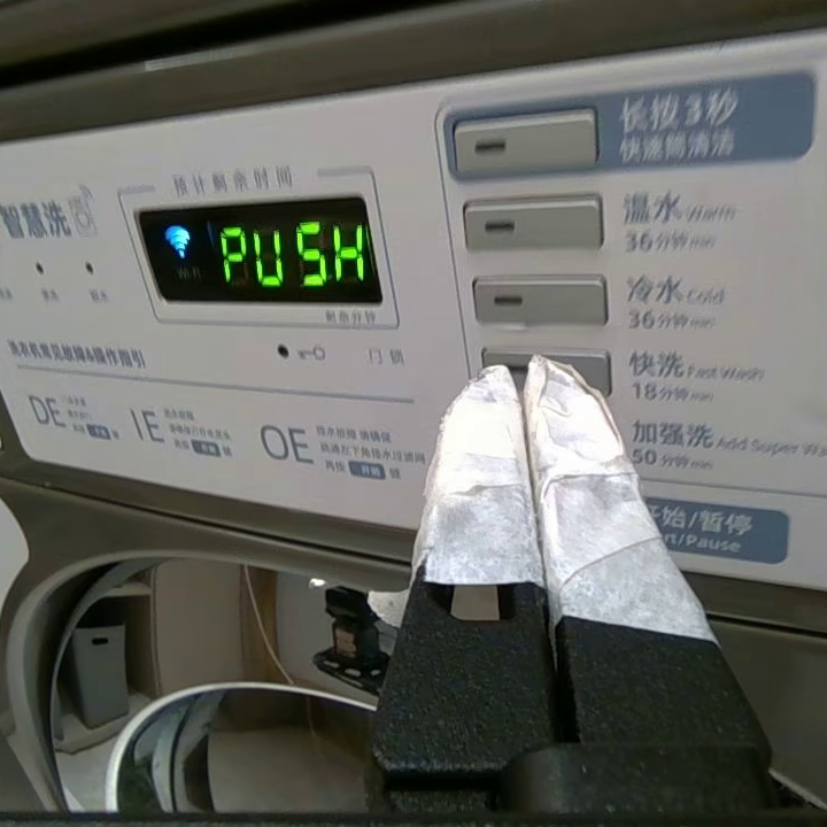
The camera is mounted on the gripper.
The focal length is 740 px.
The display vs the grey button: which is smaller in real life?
the grey button
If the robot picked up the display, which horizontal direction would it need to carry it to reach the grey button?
right
